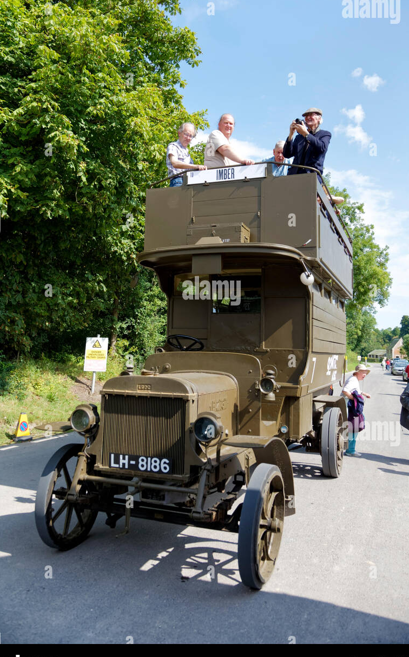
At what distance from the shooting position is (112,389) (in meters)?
4.40

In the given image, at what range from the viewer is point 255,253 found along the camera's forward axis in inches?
216

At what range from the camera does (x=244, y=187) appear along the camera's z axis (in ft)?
20.2

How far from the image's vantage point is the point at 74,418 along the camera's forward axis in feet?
14.5

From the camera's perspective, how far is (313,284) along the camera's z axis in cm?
648

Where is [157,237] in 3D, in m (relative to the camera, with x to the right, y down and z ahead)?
(-0.62, -1.21, 6.50)

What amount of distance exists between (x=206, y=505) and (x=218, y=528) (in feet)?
2.22

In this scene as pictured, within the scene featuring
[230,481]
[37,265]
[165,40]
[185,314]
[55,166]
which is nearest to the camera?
[230,481]

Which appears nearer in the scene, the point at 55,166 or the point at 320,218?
the point at 320,218

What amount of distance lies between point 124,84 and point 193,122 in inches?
171

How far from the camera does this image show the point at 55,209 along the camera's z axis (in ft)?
35.8

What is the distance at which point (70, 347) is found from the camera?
17626 millimetres

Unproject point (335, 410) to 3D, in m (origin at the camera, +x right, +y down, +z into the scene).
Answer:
(2.01, 1.26, 7.52)

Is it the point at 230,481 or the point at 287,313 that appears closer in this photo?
the point at 230,481

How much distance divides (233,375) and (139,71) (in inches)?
477

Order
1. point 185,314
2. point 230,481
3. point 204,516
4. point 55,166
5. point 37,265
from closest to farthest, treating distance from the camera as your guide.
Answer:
point 204,516
point 230,481
point 185,314
point 55,166
point 37,265

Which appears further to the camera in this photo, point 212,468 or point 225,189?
point 225,189

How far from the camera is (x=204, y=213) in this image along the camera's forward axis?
6.27 meters

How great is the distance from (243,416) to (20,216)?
868 cm

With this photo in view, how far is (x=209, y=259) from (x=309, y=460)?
4.97 metres

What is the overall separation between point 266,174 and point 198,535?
4.26 meters

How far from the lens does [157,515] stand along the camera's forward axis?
407 centimetres

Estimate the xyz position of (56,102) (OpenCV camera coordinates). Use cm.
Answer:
(-311, -474, 1021)
